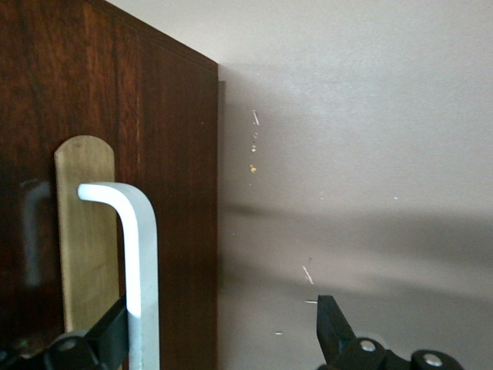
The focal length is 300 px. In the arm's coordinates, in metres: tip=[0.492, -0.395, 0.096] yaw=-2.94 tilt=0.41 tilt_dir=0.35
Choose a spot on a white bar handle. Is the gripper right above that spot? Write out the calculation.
White bar handle: pixel (132, 206)
Spot straight below the gripper: (286, 241)
Offset right in the picture ≈ -0.020 m
Offset up in the picture ≈ 0.061 m
Picture right, in the arm's axes = (cos(yaw), sin(yaw)) = (cos(-2.94), sin(-2.94)) = (-0.980, -0.200)
Picture up, in the arm's axes = (-sin(yaw), cos(yaw)) = (0.200, -0.980)
Move = offset right × picture right + offset up × picture up = -0.020 × (-0.980, -0.200) + 0.061 × (0.200, -0.980) = (0.032, -0.056) m
Goal = tip + move = (0.492, -0.395) + (0.032, -0.056) = (0.524, -0.451) m
Length of the move = √(0.032² + (-0.056)²) = 0.064 m
Lined up (within 0.02 m)? 0.064 ≥ 0.02, so no
